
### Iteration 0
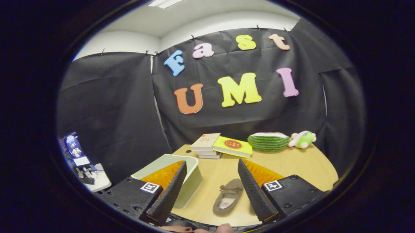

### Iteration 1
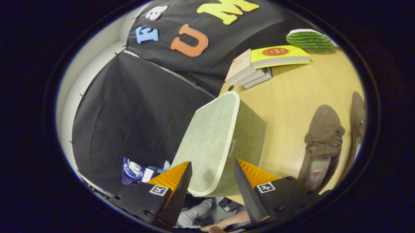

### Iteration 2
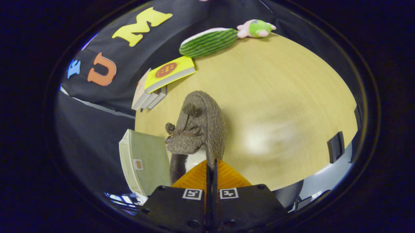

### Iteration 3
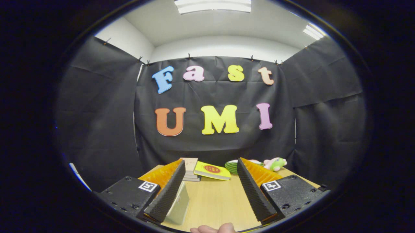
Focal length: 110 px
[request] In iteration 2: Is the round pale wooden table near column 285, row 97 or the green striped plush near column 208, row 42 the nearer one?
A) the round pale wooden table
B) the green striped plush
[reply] A
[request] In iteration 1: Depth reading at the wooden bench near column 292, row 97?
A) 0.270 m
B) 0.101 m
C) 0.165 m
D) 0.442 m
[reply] A
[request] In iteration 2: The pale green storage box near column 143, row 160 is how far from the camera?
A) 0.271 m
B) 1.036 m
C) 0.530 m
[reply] A
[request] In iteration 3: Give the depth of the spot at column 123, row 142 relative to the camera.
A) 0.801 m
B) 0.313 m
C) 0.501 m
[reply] A
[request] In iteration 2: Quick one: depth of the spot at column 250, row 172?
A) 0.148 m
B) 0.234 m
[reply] B
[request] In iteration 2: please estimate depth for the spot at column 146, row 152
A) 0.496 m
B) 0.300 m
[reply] B
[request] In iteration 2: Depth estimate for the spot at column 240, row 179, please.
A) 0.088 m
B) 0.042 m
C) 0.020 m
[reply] A
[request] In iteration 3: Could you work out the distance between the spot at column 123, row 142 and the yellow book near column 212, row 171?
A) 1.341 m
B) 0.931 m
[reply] B
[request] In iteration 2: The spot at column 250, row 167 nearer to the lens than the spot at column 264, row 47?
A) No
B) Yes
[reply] B
